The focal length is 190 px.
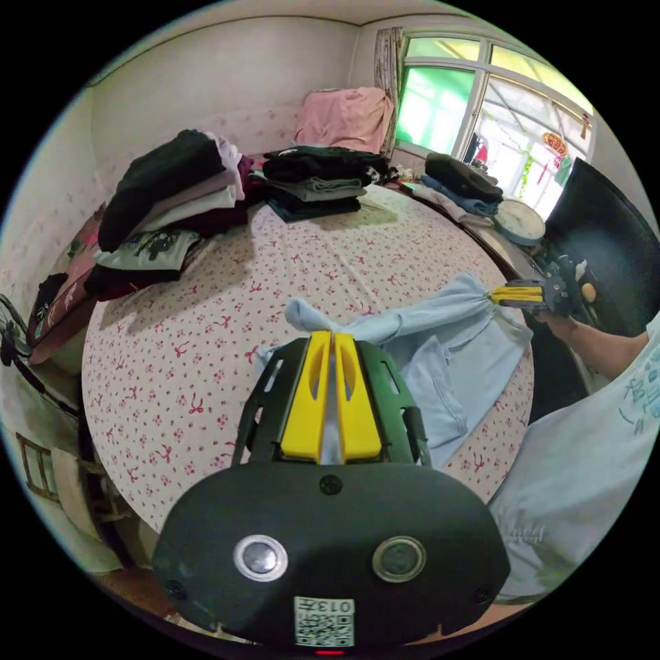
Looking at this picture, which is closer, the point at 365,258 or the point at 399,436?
the point at 399,436

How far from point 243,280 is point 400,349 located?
0.999 feet

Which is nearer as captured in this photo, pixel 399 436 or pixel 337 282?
pixel 399 436

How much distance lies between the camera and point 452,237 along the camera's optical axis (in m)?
0.523

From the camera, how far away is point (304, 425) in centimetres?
6.8

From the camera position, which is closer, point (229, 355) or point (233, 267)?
point (229, 355)

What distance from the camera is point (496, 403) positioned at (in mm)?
248

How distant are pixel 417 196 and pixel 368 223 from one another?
1.448 feet

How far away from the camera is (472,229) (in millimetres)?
553

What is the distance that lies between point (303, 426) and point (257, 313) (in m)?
0.266

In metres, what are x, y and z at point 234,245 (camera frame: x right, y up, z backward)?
(-0.230, 0.212, -0.394)

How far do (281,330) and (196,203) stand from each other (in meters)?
0.321

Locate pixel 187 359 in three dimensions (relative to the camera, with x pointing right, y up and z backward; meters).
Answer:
(-0.221, -0.037, -0.247)

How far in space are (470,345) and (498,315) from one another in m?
0.159

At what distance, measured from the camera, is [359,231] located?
460 millimetres

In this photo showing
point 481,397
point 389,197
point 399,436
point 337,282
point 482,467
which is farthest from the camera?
point 389,197

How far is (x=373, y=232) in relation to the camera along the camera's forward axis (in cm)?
46.6

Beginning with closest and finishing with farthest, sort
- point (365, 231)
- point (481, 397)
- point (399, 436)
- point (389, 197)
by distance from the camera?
point (399, 436)
point (481, 397)
point (365, 231)
point (389, 197)

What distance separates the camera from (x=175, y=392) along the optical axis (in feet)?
0.719

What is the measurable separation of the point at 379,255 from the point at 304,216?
0.235 metres

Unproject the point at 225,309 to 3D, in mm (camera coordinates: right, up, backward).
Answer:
(-181, 44, -299)

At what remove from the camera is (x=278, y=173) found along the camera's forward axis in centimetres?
43.5

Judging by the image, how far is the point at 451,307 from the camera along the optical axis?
0.308m
